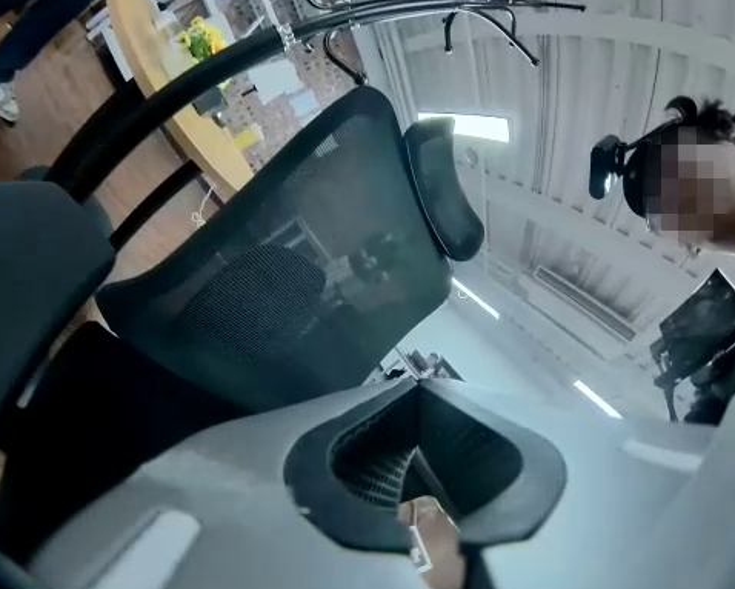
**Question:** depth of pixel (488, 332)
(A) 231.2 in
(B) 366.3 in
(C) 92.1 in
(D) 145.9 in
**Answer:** (D)

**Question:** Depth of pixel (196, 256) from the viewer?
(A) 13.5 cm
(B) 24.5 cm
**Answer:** (B)

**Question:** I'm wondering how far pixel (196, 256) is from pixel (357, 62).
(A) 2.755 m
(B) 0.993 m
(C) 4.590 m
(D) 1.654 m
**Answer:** (A)

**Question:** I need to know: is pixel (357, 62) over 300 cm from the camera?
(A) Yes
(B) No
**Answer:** (B)

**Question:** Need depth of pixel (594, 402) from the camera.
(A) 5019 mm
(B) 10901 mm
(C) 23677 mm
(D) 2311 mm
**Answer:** (D)

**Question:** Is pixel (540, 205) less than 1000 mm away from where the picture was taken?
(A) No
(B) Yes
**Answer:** (A)

